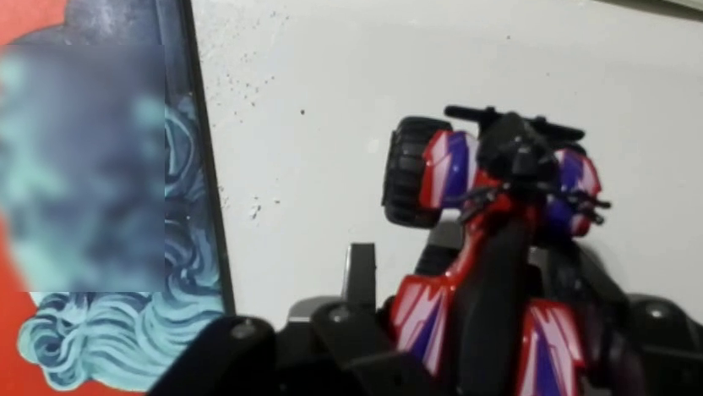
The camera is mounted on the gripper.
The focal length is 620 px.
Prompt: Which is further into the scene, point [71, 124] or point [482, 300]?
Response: point [71, 124]

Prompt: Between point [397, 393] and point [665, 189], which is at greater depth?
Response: point [665, 189]

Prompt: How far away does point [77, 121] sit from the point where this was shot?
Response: 20.9 cm

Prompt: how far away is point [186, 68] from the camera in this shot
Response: 21.5 cm

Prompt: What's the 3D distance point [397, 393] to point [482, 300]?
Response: 5.3 cm

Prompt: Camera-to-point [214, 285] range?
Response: 20.4 cm

